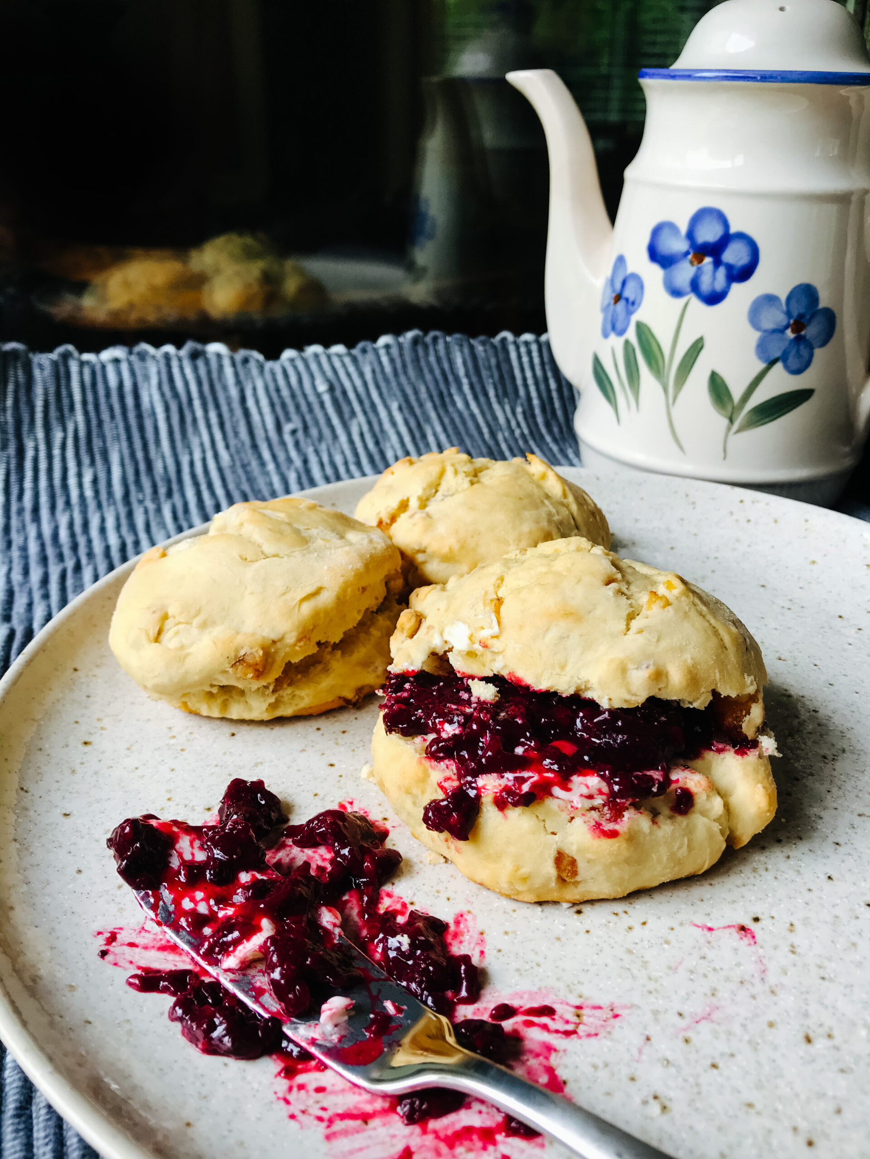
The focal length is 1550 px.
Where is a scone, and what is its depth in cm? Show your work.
Pixel: (574, 725)
Opposite edges: (386, 698), (773, 750)
Span in the image = √((773 - 386)² + (750 - 698)²) = 390 px
Actual span ≈ 7.1 cm
Distance = focal length · actual span / span in the image = 1550 · 7.1 / 390 = 28.2 cm
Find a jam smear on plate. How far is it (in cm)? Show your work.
Pixel: (291, 928)
Opposite edges: (114, 831), (514, 1046)
Span in the image = √((514 - 114)² + (1046 - 831)²) = 454 px
Actual span ≈ 7.9 cm
Distance = focal length · actual span / span in the image = 1550 · 7.9 / 454 = 27.0 cm
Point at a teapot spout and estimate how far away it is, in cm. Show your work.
Pixel: (568, 224)
Opposite edges: (550, 69), (582, 381)
Span in the image = √((582 - 550)² + (381 - 69)²) = 314 px
Actual span ≈ 8.6 cm
Distance = focal length · actual span / span in the image = 1550 · 8.6 / 314 = 42.5 cm
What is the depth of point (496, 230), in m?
0.510
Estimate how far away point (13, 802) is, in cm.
29.6
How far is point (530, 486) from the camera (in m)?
0.351
